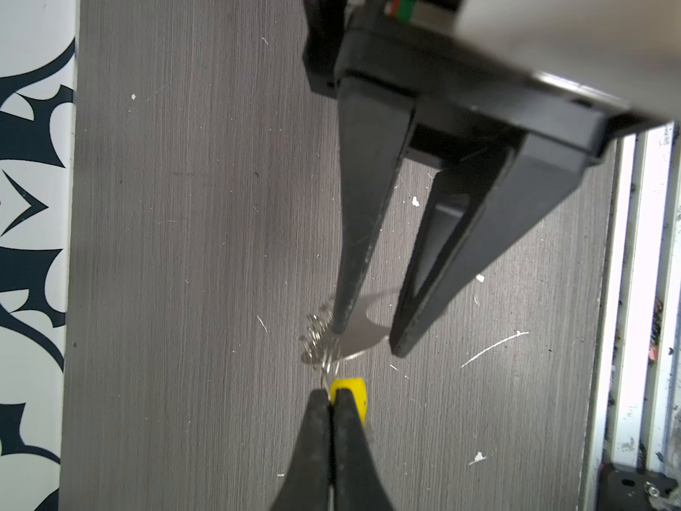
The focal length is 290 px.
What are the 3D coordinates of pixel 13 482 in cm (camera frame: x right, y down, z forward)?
(-49.5, 32.0, 42.4)

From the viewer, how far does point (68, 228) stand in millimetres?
449

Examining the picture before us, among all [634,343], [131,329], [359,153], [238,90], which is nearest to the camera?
[359,153]

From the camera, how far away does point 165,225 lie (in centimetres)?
39.7

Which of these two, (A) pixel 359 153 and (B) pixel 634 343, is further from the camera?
(B) pixel 634 343

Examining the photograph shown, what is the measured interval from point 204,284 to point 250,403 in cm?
16.4

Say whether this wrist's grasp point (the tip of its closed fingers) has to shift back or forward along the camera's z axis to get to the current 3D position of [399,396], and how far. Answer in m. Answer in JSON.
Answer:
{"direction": "forward", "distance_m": 0.255}

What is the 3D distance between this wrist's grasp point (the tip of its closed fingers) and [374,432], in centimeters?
30.9

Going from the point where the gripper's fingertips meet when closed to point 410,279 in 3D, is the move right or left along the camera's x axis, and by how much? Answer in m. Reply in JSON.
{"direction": "right", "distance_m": 0.033}

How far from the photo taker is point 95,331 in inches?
16.83

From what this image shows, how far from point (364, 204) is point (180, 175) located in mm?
394

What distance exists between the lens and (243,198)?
373 mm

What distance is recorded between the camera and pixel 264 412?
38.4 cm

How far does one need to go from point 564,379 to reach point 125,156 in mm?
621

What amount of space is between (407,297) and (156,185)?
0.419 m

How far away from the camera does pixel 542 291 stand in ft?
1.041

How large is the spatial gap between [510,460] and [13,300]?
68.7 cm

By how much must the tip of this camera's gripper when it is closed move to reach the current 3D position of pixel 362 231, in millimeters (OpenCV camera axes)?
(12, -54, -8)

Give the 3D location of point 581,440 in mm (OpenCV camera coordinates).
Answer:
(254, 183, 320)

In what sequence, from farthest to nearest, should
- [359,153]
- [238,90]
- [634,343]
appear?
[238,90], [634,343], [359,153]

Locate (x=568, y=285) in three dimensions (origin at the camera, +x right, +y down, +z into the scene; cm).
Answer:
(24.0, 2.9, 31.3)

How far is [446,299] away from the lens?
9.7cm

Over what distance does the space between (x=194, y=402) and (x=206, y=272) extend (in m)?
0.175

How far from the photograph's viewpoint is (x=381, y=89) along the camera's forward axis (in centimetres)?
7.1

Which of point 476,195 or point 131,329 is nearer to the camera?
point 476,195

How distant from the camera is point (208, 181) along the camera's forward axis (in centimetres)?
38.1
